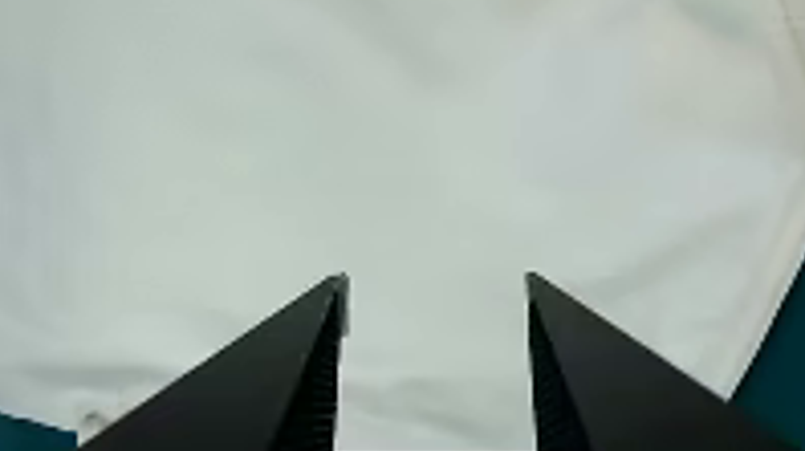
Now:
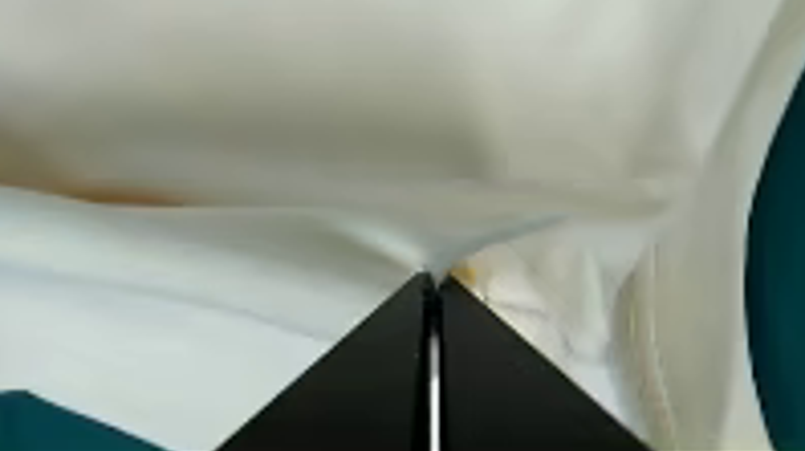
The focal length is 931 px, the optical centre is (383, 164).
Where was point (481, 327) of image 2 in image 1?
on the gripper
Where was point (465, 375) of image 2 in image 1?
on the gripper
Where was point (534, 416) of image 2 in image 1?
on the gripper
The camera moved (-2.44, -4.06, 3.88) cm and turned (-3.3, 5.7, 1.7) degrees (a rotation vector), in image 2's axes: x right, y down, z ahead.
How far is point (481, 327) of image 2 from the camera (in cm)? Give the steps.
Same point in image 1: it moves with the camera, so can't triangulate
Estimated depth ≈ 14.2 cm
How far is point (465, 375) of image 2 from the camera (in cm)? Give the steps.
Same point in image 1: it moves with the camera, so can't triangulate
Estimated depth ≈ 12.7 cm
